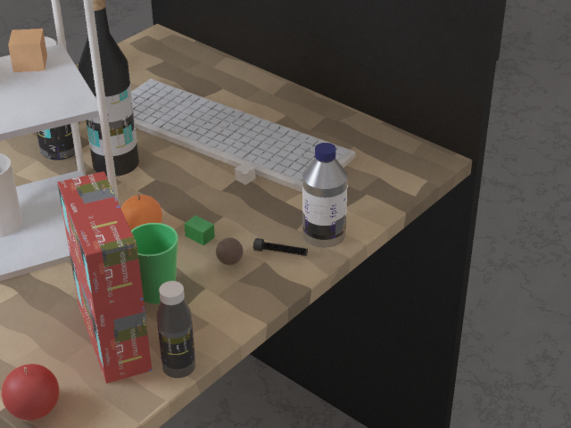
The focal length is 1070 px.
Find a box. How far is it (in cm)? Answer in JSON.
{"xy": [106, 275], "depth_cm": 126.7}
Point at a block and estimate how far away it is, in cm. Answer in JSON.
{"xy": [199, 230], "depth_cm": 157.7}
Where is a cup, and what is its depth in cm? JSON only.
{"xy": [159, 263], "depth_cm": 143.4}
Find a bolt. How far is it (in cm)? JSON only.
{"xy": [278, 247], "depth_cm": 156.3}
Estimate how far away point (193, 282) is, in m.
1.523
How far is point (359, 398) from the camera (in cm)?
230.0
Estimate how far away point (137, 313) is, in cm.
131.9
